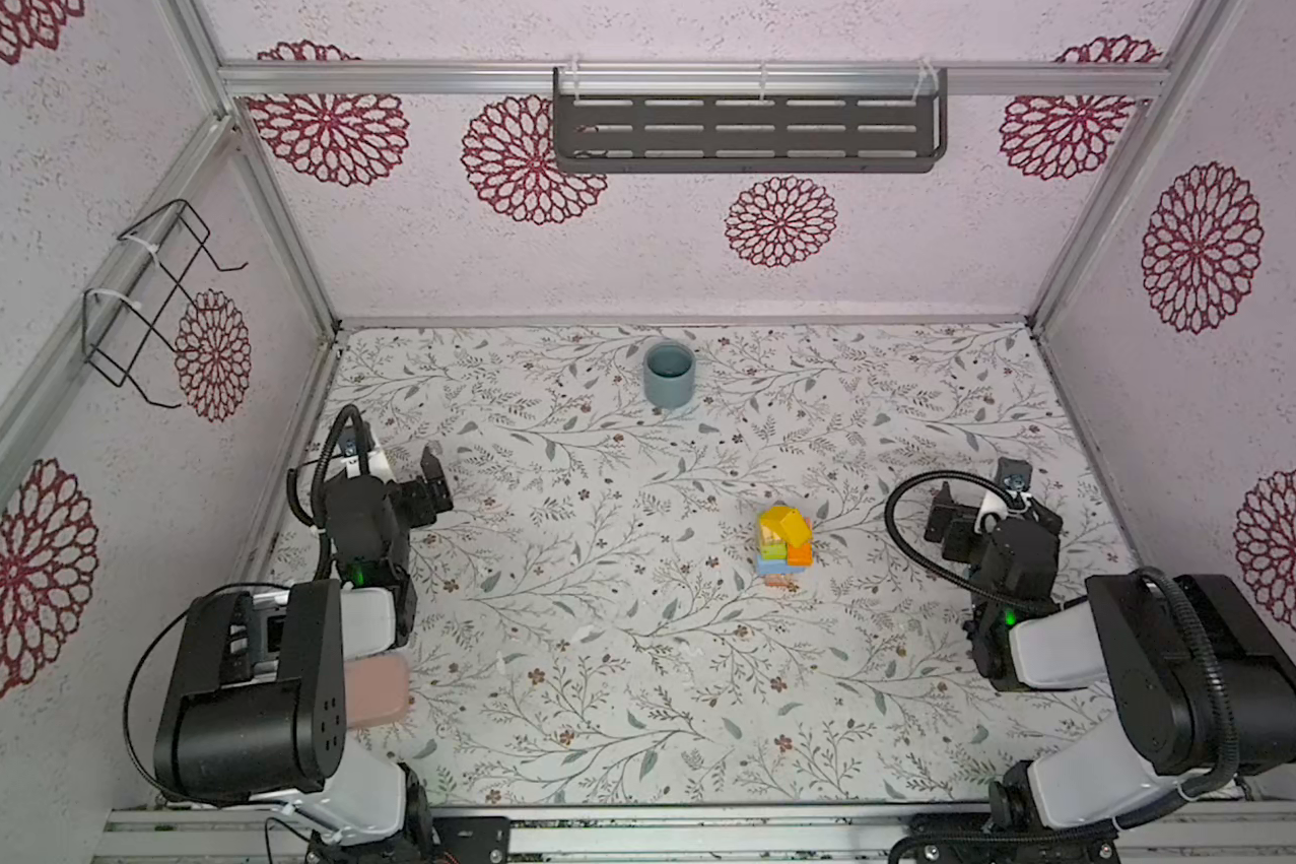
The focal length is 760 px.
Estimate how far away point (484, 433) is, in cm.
110.3
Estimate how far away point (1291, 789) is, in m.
0.80
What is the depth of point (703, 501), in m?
1.03
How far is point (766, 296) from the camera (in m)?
1.26
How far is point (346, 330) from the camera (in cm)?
126.2
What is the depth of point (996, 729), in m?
0.84
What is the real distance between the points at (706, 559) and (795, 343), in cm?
41.6
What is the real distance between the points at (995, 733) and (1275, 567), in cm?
35.6
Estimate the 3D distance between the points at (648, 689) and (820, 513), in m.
0.33
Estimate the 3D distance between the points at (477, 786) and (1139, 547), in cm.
91.0
